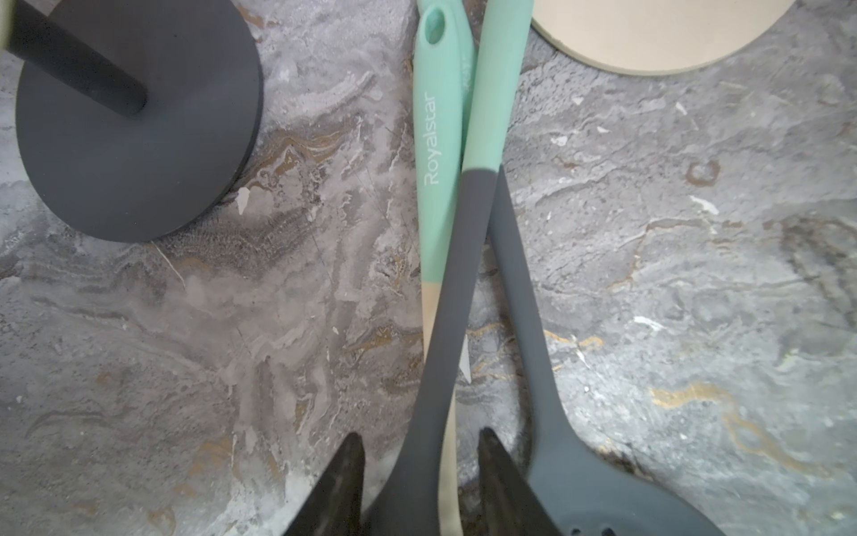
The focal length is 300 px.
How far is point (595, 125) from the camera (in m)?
0.138
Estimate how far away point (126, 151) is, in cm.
15.3
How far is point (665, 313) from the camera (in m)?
0.132
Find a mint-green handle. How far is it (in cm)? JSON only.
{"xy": [504, 23], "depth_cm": 11.0}
